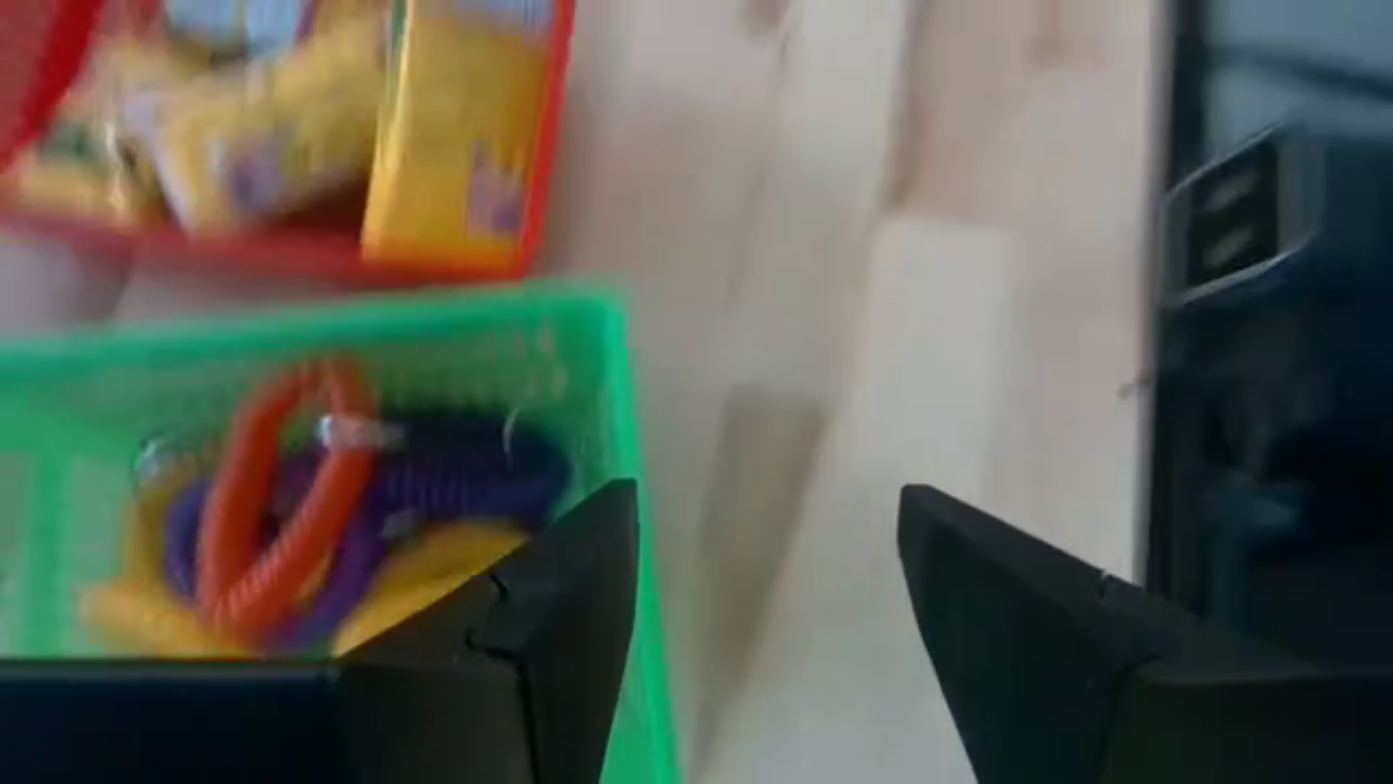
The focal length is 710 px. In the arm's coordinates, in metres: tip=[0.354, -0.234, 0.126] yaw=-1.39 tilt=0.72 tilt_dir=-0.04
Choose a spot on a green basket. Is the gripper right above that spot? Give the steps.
Green basket: at (519, 347)
Going straight down, the gripper lands at: (672, 582)
Gap right in the image: about -0.046 m
Gap up in the image: about 0.051 m
Image right, in the arm's axes = (cos(yaw), sin(yaw)) = (cos(-1.39), sin(-1.39)) = (0.180, -0.984)
Image up, in the arm's axes = (-sin(yaw), cos(yaw)) = (0.984, 0.180)
Move = gap right * image right + gap up * image up = -0.046 * (0.180, -0.984) + 0.051 * (0.984, 0.180) = (0.042, 0.054) m
New position = tip + move = (0.354, -0.234) + (0.042, 0.054) = (0.396, -0.180) m
Length of the move = sqrt(0.042^2 + 0.054^2) = 0.068 m
Lined up (within 0.02 m)? 0.068 >= 0.02, so no
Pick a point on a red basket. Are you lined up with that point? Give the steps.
Red basket: at (307, 247)
Going straight down, the gripper lands at: (672, 582)
Gap right in the image: about -0.096 m
Gap up in the image: about 0.070 m
Image right, in the arm's axes = (cos(yaw), sin(yaw)) = (cos(-1.39), sin(-1.39)) = (0.180, -0.984)
Image up, in the arm's axes = (-sin(yaw), cos(yaw)) = (0.984, 0.180)
Move = gap right * image right + gap up * image up = -0.096 * (0.180, -0.984) + 0.070 * (0.984, 0.180) = (0.052, 0.107) m
New position = tip + move = (0.354, -0.234) + (0.052, 0.107) = (0.406, -0.127) m
Length of the move = sqrt(0.052^2 + 0.107^2) = 0.119 m
Lined up (within 0.02 m)? 0.119 >= 0.02, so no
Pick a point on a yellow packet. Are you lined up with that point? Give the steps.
Yellow packet: at (462, 107)
Going straight down, the gripper lands at: (672, 582)
Gap right in the image: about -0.064 m
Gap up in the image: about 0.108 m
Image right, in the arm's axes = (cos(yaw), sin(yaw)) = (cos(-1.39), sin(-1.39)) = (0.180, -0.984)
Image up, in the arm's axes = (-sin(yaw), cos(yaw)) = (0.984, 0.180)
Move = gap right * image right + gap up * image up = -0.064 * (0.180, -0.984) + 0.108 * (0.984, 0.180) = (0.095, 0.082) m
New position = tip + move = (0.354, -0.234) + (0.095, 0.082) = (0.449, -0.152) m
Length of the move = sqrt(0.095^2 + 0.082^2) = 0.125 m
Lined up (within 0.02 m)? 0.125 >= 0.02, so no
